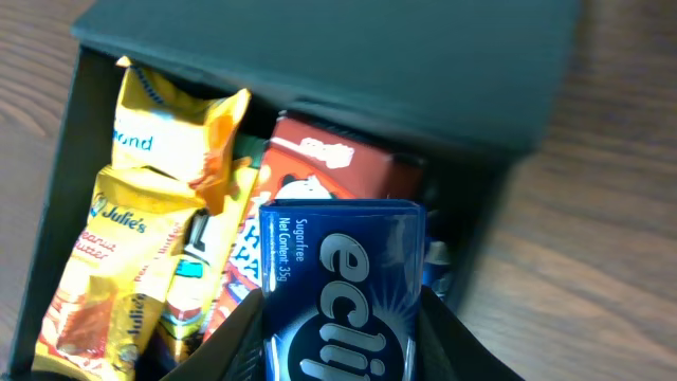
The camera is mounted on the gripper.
I want to know how far point column 403, row 178 is from point column 211, row 197. Answer in cm. Just the number.
=> 9.5
I want to know how far point column 86, row 187 is from point column 187, row 312. Answer in cm. Just the number.
=> 8.5
I want to know how far point column 251, row 79 is from point column 396, row 59. Answer in cm. Just the number.
=> 5.4
